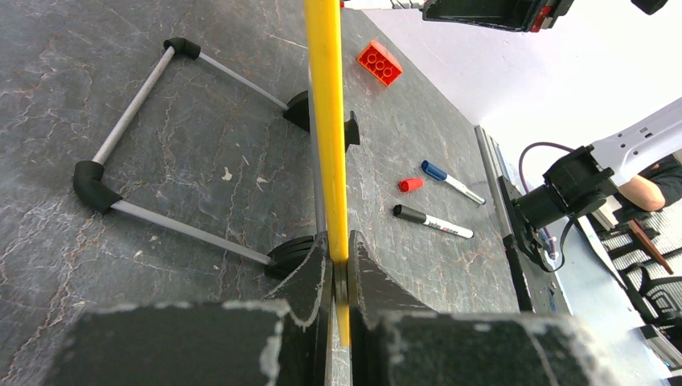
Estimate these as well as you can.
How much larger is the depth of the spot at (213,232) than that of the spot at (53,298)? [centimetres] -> 6.1 cm
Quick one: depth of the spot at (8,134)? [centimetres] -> 14.9 cm
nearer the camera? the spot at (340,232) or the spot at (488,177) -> the spot at (340,232)
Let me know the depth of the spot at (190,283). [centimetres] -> 16.6 cm
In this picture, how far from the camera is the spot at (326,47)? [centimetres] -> 6.3 cm
